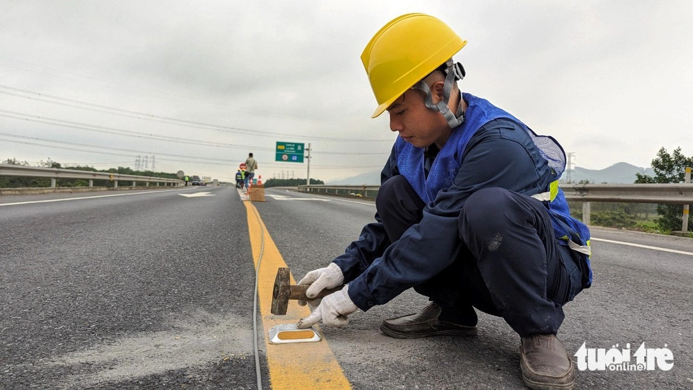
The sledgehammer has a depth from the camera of 142 centimetres.
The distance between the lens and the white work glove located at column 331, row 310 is 134 centimetres.
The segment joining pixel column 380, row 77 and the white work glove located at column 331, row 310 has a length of 68 centimetres.
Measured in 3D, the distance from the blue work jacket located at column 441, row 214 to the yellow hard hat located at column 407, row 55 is 46 centimetres.
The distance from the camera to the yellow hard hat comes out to 132 centimetres.
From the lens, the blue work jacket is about 122 centimetres away.
